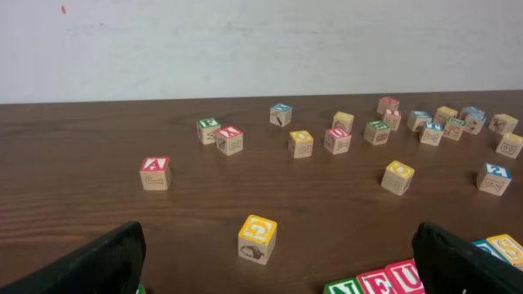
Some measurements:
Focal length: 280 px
Report the horizontal and vertical correction that brings the gripper in line with the yellow cube at (258, 238). Answer in centimetres.
Left 1.6 centimetres, down 12.7 centimetres.

How far in front of the tool tip does the yellow cube at (258, 238) sit along the approach axis, ignoring sideways offset, in centimetres?
12.4 centimetres.

